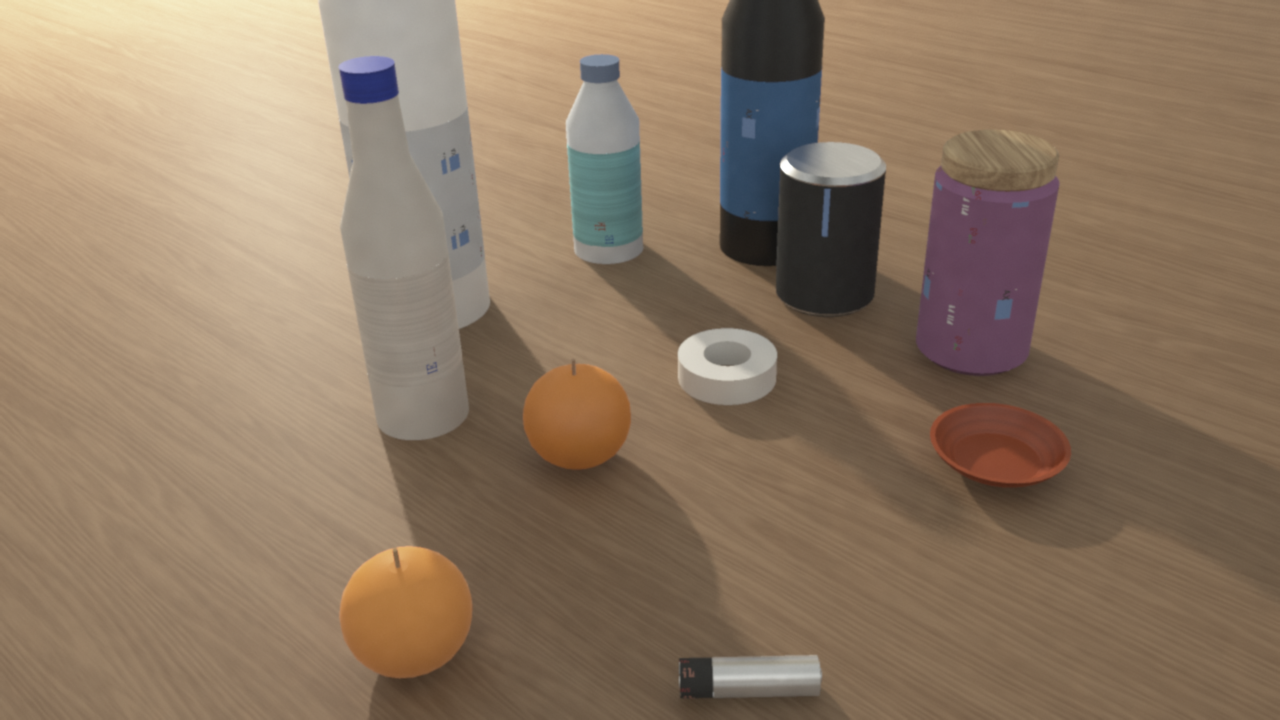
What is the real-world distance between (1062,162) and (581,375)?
0.621 metres

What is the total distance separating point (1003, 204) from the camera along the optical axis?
67.9 cm

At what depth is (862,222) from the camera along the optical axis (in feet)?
2.569

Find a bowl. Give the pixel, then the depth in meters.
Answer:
(1000,444), 0.679 meters

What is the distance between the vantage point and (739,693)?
51.6 centimetres

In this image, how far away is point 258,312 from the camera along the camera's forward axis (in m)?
0.856

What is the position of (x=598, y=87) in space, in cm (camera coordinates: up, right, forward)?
(20.6, -3.1, 84.6)

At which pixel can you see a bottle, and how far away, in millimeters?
(398,265), 643 millimeters

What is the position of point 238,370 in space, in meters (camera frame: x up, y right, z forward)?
(-0.007, -0.281, 0.785)

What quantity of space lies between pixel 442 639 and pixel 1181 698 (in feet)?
1.121

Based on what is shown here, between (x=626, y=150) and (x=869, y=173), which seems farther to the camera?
(x=626, y=150)

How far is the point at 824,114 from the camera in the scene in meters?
1.186

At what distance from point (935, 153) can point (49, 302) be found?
31.19 inches

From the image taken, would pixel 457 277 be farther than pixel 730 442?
Yes

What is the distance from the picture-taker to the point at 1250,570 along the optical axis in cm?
58.6

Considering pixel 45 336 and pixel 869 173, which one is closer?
pixel 869 173

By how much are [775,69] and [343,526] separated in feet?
1.444

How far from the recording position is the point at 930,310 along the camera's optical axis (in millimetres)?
745

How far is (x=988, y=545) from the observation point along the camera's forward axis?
1.997ft
